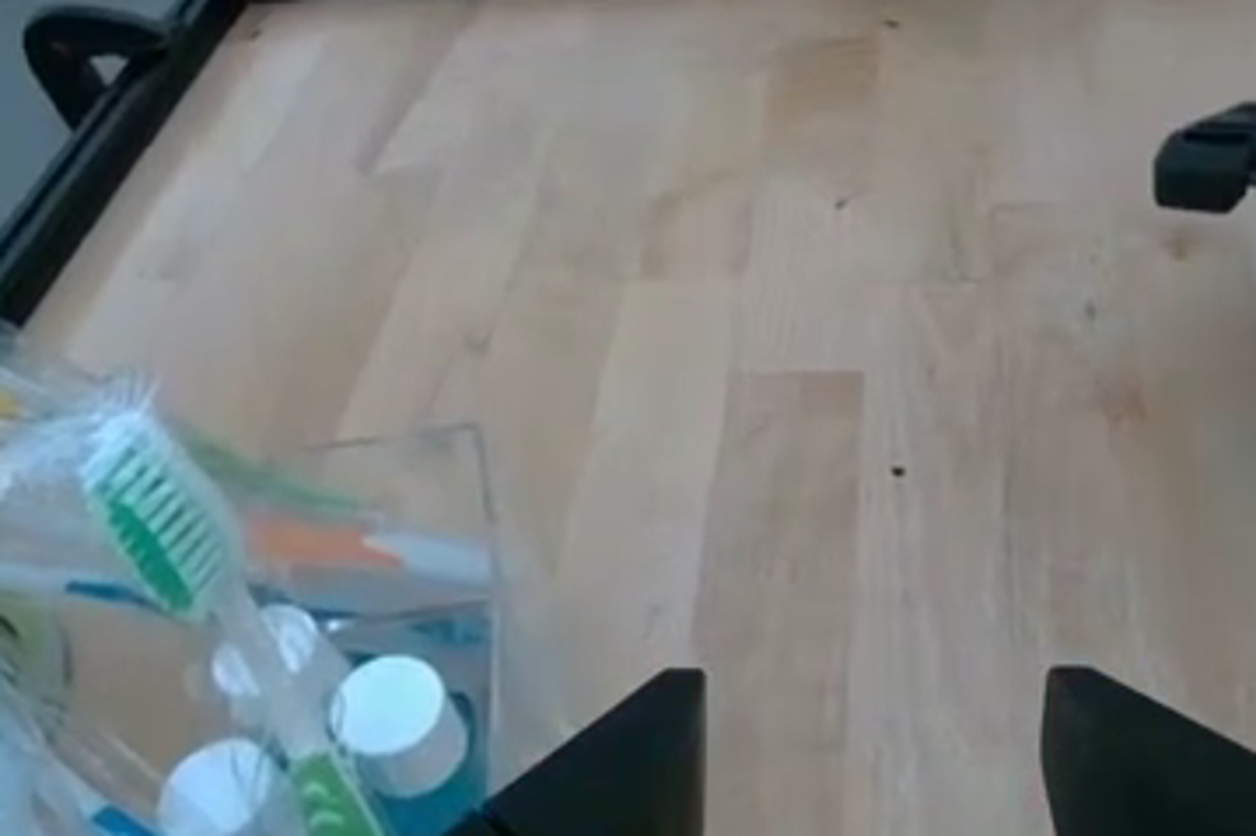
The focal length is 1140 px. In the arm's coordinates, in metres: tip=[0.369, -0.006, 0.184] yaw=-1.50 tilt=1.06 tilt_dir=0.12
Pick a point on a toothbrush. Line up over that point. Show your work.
Toothbrush: pixel (152, 498)
Spot straight below the gripper: below the picture
Error right in the picture ≈ -0.099 m
Error up in the picture ≈ 0.048 m
Picture right, in the arm's axes = (cos(yaw), sin(yaw)) = (cos(-1.50), sin(-1.50)) = (0.071, -0.997)
Picture up, in the arm's axes = (-sin(yaw), cos(yaw)) = (0.997, 0.071)
Move = error right · picture right + error up · picture up = -0.099 · (0.071, -0.997) + 0.048 · (0.997, 0.071) = (0.041, 0.102) m
Target = tip + move = (0.369, -0.006) + (0.041, 0.102) = (0.410, 0.096) m
Length of the move = √(0.041² + 0.102²) = 0.110 m
Already lined up (within 0.02 m)? 0.110 ≥ 0.02, so no
